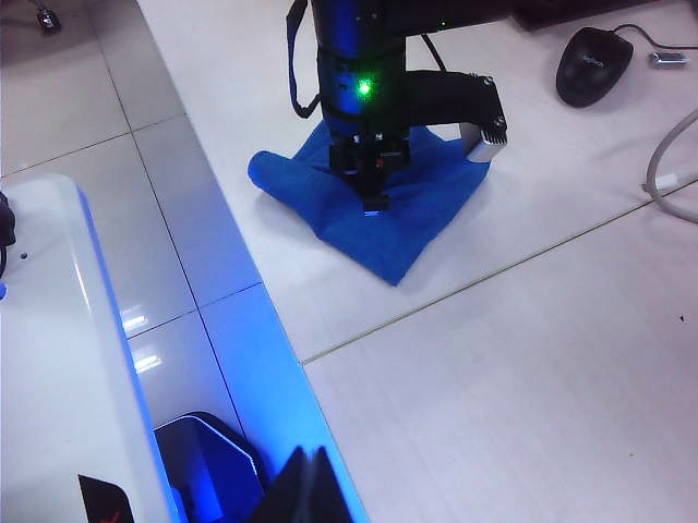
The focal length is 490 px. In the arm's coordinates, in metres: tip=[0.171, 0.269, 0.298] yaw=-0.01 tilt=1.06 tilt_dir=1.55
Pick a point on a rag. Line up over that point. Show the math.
Rag: pixel (409, 233)
Going straight down, the gripper lands at: (335, 514)
Error right in the picture ≈ 0.055 m
Error up in the picture ≈ 0.213 m
Picture right, in the arm's axes = (cos(yaw), sin(yaw)) = (cos(-0.01), sin(-0.01)) = (1.000, -0.010)
Picture up, in the arm's axes = (-sin(yaw), cos(yaw)) = (0.010, 1.000)
Move = error right · picture right + error up · picture up = 0.055 · (1.000, -0.010) + 0.213 · (0.010, 1.000) = (0.057, 0.212) m
New position = tip + move = (0.171, 0.269) + (0.057, 0.212) = (0.228, 0.481) m
Distance to move = √(0.057² + 0.212²) = 0.220 m
Lined up before moving (within 0.02 m)? 0.220 ≥ 0.02, so no
